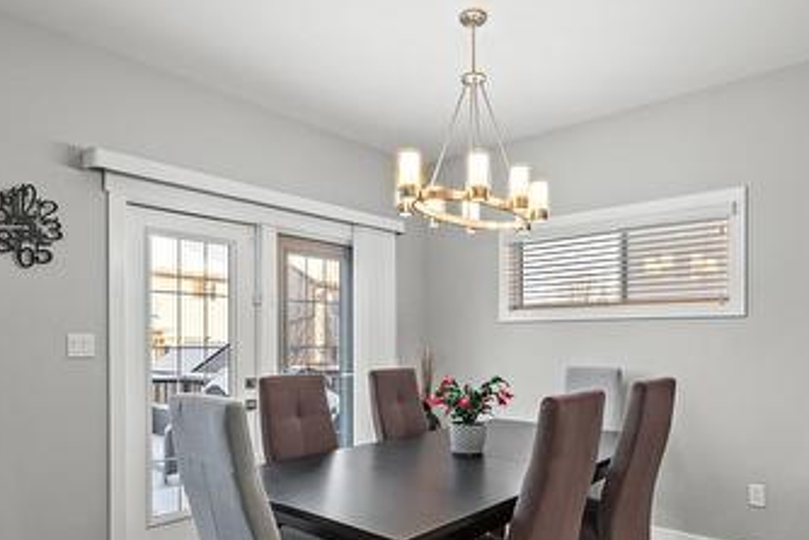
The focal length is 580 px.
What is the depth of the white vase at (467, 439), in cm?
254.4
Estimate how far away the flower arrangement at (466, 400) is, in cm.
255.1
